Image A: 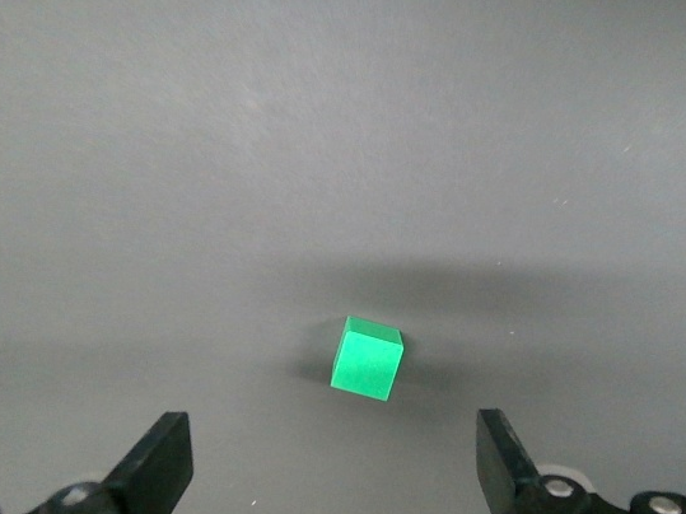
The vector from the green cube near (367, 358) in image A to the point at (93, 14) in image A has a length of 25 cm.
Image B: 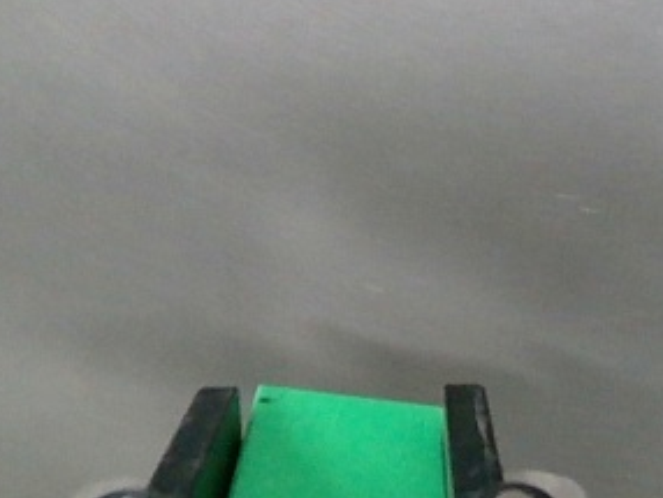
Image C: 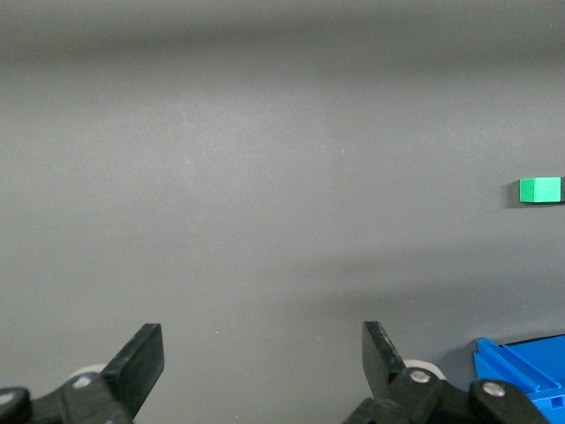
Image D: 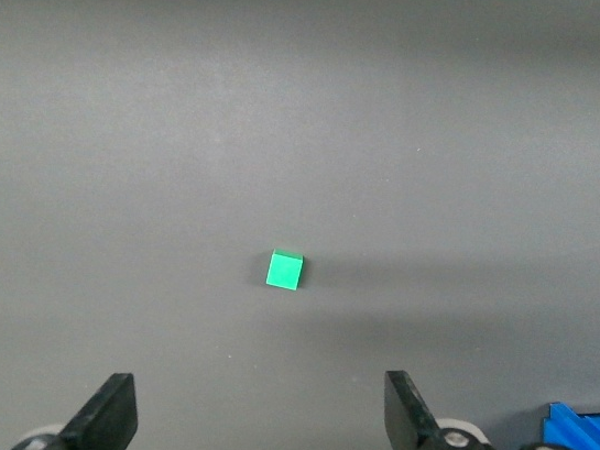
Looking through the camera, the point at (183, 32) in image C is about 51 cm away.
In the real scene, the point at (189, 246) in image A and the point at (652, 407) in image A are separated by 32 cm, point to point.
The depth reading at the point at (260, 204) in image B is 21 cm.
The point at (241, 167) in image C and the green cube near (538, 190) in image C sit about 45 cm from each other.
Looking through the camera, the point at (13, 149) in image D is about 51 cm away.
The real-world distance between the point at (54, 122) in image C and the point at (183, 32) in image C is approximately 24 cm.
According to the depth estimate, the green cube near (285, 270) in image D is 50 cm from the camera.
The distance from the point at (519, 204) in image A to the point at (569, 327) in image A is 9 cm.
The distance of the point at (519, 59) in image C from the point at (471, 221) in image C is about 25 cm.
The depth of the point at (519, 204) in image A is 30 cm.
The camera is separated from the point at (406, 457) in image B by 15 cm.
